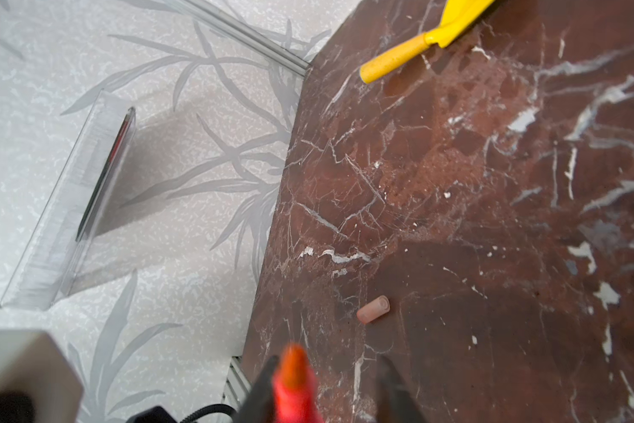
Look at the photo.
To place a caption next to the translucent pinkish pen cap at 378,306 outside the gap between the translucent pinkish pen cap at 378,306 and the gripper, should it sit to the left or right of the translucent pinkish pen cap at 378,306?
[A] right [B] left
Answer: A
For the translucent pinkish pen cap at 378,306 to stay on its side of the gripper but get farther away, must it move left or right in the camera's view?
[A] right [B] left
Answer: A
